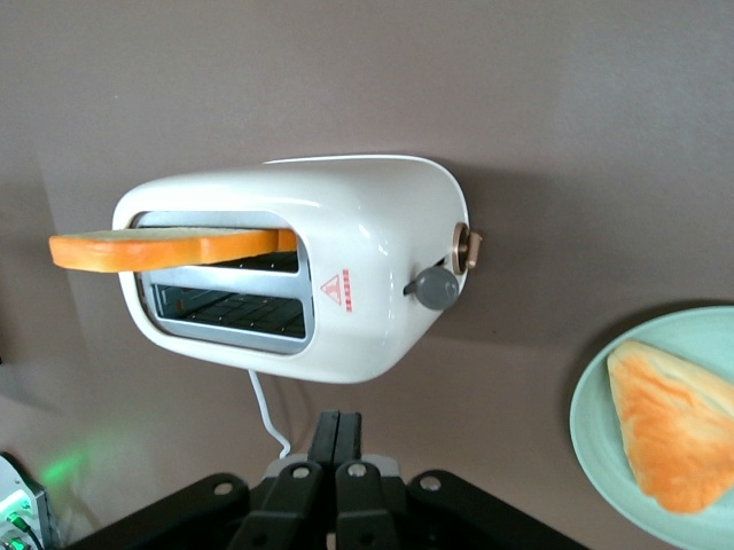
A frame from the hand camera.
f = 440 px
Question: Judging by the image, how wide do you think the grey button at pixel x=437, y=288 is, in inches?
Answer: 1.0in

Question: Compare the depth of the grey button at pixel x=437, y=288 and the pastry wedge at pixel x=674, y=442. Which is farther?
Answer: the pastry wedge

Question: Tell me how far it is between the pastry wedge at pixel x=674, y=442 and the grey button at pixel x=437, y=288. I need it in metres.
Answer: 0.209m

